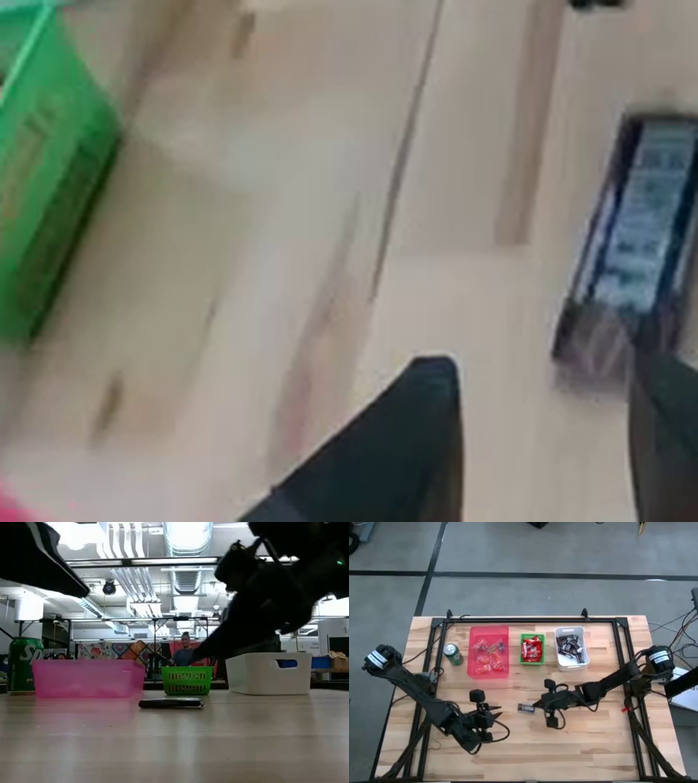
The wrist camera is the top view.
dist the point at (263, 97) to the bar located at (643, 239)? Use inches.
About 6.3 in.

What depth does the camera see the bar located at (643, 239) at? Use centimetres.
About 25.1 cm.

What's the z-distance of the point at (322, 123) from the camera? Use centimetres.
About 34.3 cm.

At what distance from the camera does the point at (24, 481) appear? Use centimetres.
About 32.8 cm.

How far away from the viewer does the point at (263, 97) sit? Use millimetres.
About 366 mm.

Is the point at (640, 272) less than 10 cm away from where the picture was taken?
Nope.

